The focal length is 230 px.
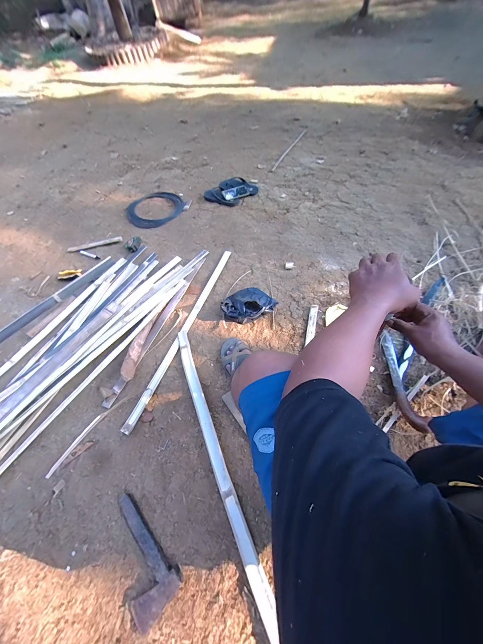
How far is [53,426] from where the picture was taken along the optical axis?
0.797 metres

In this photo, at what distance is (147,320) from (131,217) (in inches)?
33.49

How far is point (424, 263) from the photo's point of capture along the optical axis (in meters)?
1.103

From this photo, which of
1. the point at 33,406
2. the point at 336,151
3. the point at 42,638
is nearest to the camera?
the point at 42,638

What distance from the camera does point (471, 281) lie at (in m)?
0.994

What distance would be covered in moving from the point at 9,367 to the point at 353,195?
2002 millimetres

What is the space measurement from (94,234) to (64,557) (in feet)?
4.704

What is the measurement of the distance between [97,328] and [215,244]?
71.5cm

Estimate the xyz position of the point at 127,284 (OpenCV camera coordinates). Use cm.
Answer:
(-52.5, -17.3, 108.5)

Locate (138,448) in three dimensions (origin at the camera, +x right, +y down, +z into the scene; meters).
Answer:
(-0.326, 0.401, 0.744)

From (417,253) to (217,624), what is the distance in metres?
1.483

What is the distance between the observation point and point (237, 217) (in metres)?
1.407

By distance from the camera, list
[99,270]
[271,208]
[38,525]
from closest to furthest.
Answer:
1. [38,525]
2. [99,270]
3. [271,208]

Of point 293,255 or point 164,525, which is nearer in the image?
point 164,525

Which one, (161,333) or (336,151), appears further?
(336,151)

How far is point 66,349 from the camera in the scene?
886mm

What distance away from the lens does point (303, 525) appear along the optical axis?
5.15 inches

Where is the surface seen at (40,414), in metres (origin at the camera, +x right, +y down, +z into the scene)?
(-0.692, 0.319, 0.810)

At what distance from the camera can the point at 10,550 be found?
0.626 metres

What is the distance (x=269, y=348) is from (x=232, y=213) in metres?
0.944

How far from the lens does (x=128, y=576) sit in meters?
0.578

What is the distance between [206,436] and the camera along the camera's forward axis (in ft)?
2.407

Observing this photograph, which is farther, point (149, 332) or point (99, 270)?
point (99, 270)
